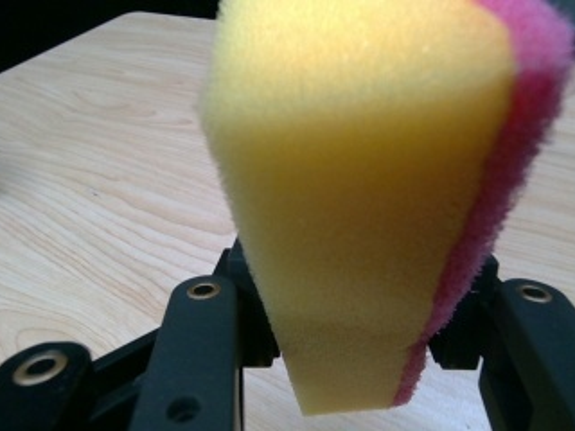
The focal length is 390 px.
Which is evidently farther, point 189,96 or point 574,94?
point 189,96

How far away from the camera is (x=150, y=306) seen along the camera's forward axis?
24.7cm

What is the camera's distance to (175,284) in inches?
10.06

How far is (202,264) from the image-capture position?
263 mm

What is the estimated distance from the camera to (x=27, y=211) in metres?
0.333

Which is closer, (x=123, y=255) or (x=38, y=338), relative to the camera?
(x=38, y=338)

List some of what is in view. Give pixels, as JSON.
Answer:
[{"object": "sponge", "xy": [365, 180]}]

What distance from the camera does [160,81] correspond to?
47.1 cm

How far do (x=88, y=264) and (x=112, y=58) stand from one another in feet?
1.224

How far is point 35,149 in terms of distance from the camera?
0.401m

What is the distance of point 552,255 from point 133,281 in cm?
26.4

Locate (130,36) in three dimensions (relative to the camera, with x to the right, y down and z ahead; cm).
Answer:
(-23.1, -26.5, 59.2)

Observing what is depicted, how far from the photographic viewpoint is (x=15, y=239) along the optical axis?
1.013 feet

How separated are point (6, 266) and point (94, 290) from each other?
8.0 centimetres

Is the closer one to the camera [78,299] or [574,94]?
[78,299]

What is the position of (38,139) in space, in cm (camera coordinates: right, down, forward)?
(-25.3, -7.8, 41.5)

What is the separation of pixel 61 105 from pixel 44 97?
0.039 meters

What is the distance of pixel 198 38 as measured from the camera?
0.551 meters
